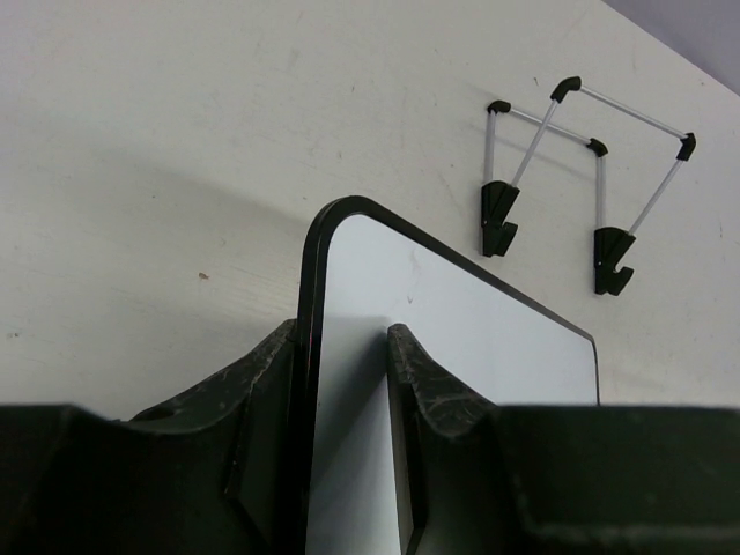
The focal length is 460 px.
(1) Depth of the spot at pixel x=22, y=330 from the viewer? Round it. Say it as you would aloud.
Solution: eleven inches
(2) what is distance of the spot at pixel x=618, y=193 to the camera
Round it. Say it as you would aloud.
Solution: twenty inches
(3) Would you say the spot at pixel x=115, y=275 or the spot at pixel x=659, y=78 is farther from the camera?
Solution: the spot at pixel x=659, y=78
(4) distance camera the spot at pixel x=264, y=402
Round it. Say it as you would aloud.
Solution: four inches
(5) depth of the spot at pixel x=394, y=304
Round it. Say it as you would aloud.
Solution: six inches
